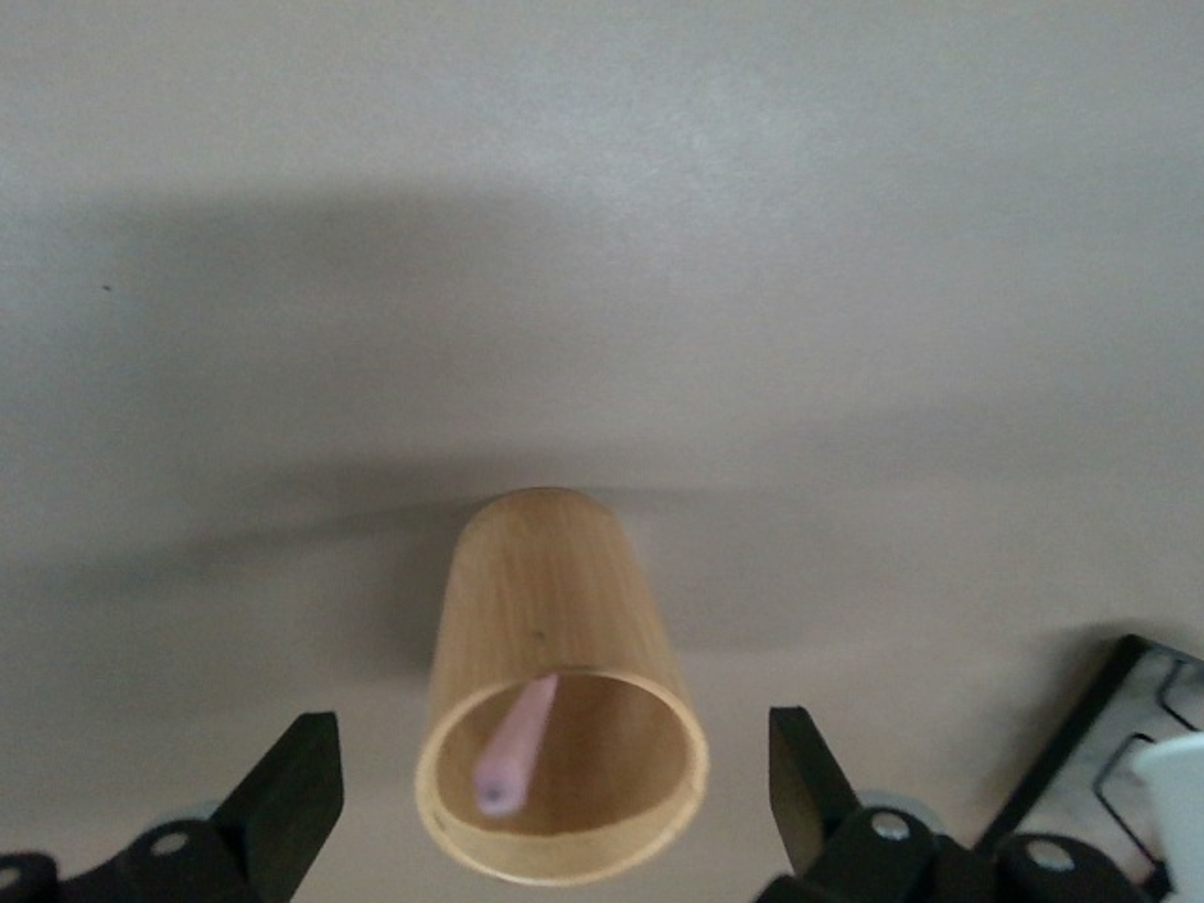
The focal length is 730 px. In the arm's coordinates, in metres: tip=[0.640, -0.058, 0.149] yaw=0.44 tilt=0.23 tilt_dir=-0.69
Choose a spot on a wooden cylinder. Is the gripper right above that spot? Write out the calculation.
Wooden cylinder: pixel (550, 593)
Spot straight below the gripper: (541, 479)
Offset right in the picture ≈ 0.001 m
Offset up in the picture ≈ -0.010 m
Picture right, in the arm's axes = (cos(yaw), sin(yaw)) = (cos(0.44), sin(0.44)) = (0.905, 0.426)
Picture up, in the arm's axes = (-sin(yaw), cos(yaw)) = (-0.426, 0.905)
Move = offset right · picture right + offset up · picture up = 0.001 · (0.905, 0.426) + (-0.010) · (-0.426, 0.905) = (0.005, -0.009) m
Target = tip + move = (0.640, -0.058) + (0.005, -0.009) = (0.645, -0.067) m
Length of the move = √(0.005² + (-0.009)²) = 0.010 m
Lined up (within 0.02 m)? 0.010 < 0.02, so yes
